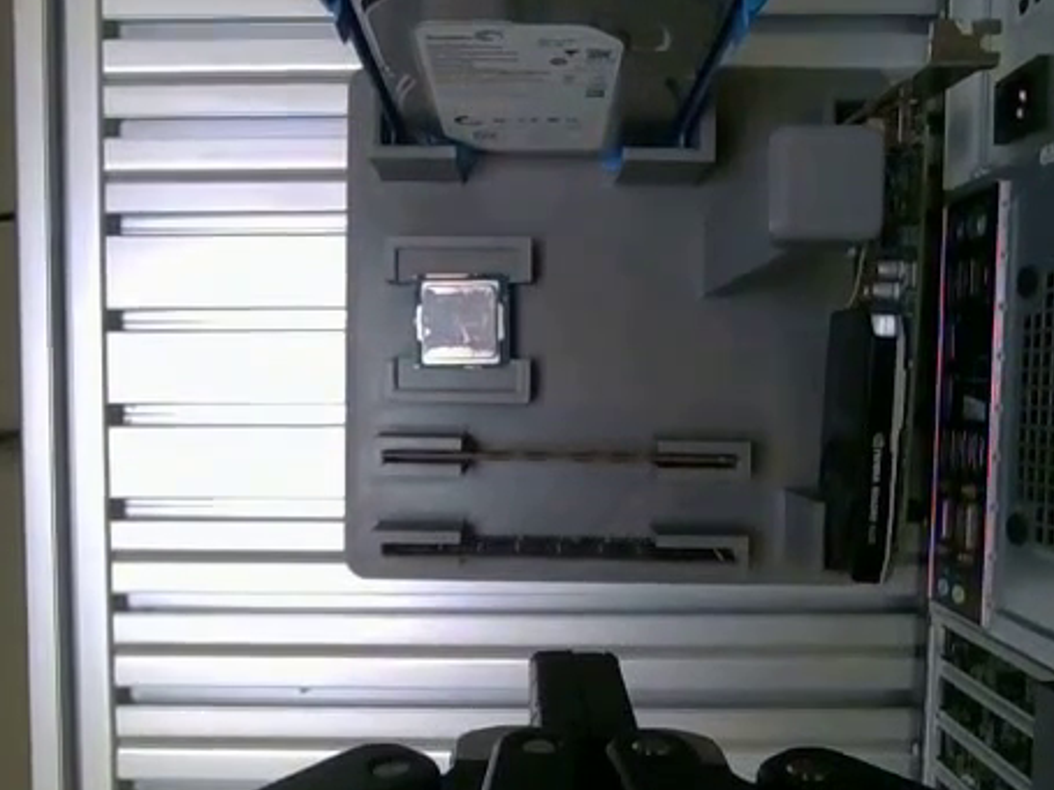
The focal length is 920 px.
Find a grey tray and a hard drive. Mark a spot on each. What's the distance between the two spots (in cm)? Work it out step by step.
Grey tray: pixel (580, 362), depth ≈ 36.5 cm
Hard drive: pixel (545, 61), depth ≈ 26.7 cm
Offset in the image plane ≈ 8.3 cm
Depth offset = 36.5 - 26.7 = 9.8 cm
Distance = √(offset in the image plane² + depth offset²) = √(8.3² + 9.8²) = 12.8 cm
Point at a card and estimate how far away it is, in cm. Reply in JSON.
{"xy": [862, 448], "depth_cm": 30.1}
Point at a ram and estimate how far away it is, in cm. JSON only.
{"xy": [557, 547], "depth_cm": 36.8}
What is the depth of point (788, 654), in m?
0.378
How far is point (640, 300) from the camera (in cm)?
36.4
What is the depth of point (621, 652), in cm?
38.0
